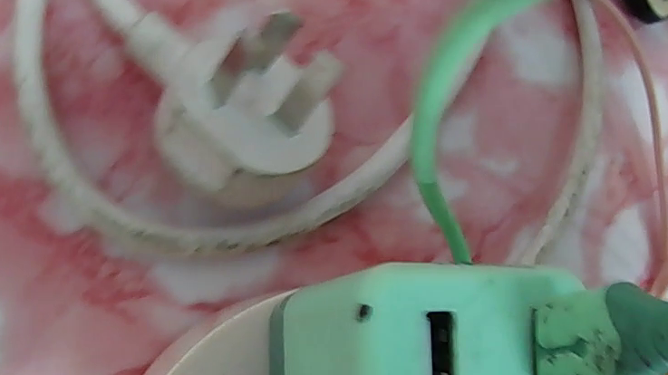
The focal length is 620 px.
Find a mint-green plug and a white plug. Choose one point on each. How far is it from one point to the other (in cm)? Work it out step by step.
Mint-green plug: pixel (606, 342), depth: about 6.7 cm
White plug: pixel (244, 123), depth: about 12.1 cm
Gap across the image: about 5.8 cm
Depth gap = 12.1 - 6.7 = 5.4 cm
Total distance = sqrt(gap across the image^2 + depth gap^2) = sqrt(5.8^2 + 5.4^2) = 7.9 cm
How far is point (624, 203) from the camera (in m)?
0.178
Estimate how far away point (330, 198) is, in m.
0.146
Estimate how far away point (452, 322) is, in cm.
7.7
